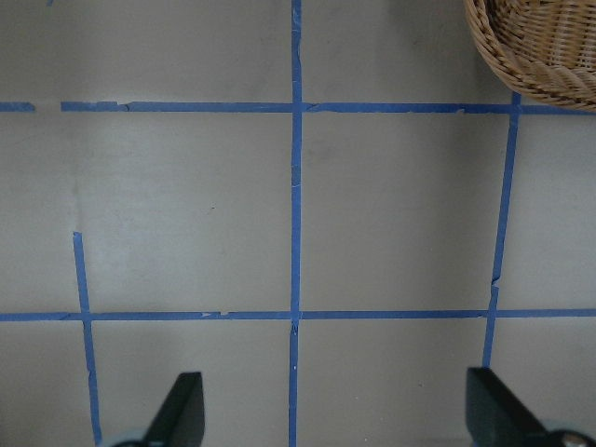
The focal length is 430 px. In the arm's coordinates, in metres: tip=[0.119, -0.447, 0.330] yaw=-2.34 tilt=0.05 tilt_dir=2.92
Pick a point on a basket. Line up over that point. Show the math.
Basket: at (536, 44)
Where the gripper would land: (303, 229)
Error right in the image ≈ 0.242 m
Error up in the image ≈ 0.191 m
Image right, in the arm's axes = (cos(yaw), sin(yaw)) = (cos(-2.34), sin(-2.34)) = (-0.696, -0.718)
Image up, in the arm's axes = (-sin(yaw), cos(yaw)) = (0.718, -0.696)
Move = error right · image right + error up · image up = 0.242 · (-0.696, -0.718) + 0.191 · (0.718, -0.696) = (-0.031, -0.307) m
Target = tip + move = (0.119, -0.447) + (-0.031, -0.307) = (0.088, -0.754) m
Distance to move = √((-0.031)² + (-0.307)²) = 0.309 m
Lined up before the move (within 0.02 m)? 0.309 ≥ 0.02, so no
